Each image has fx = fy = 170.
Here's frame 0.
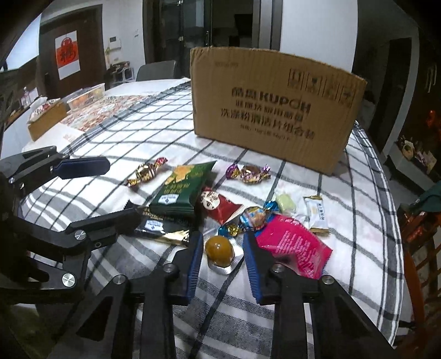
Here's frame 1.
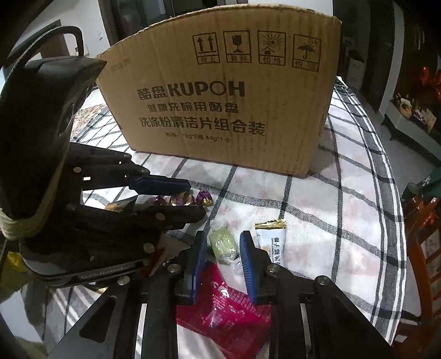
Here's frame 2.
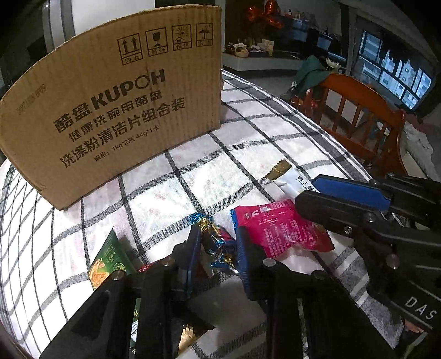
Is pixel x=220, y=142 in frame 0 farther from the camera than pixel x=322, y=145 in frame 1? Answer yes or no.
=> Yes
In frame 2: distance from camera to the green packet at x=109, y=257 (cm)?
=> 9.8cm
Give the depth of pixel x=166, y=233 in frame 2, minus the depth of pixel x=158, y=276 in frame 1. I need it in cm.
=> 6.3cm
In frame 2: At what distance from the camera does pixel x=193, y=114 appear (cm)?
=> 16.9cm
